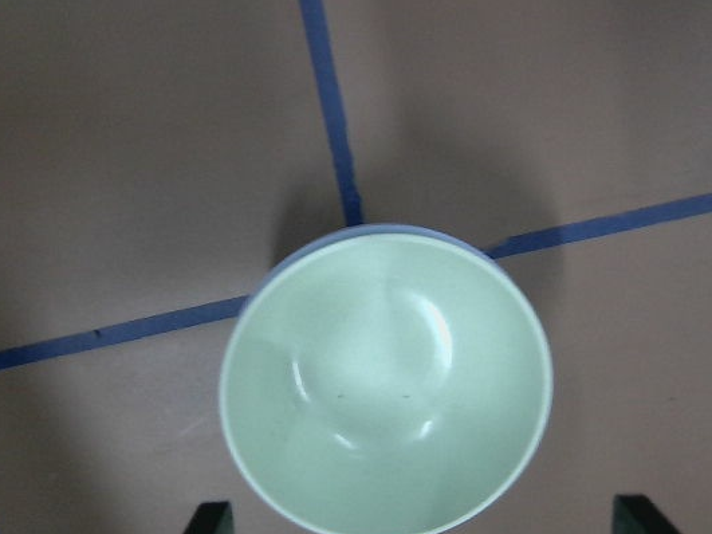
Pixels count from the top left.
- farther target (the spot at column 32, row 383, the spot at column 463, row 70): the spot at column 32, row 383
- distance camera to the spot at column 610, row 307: 13in
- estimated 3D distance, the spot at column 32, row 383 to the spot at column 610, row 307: 12in
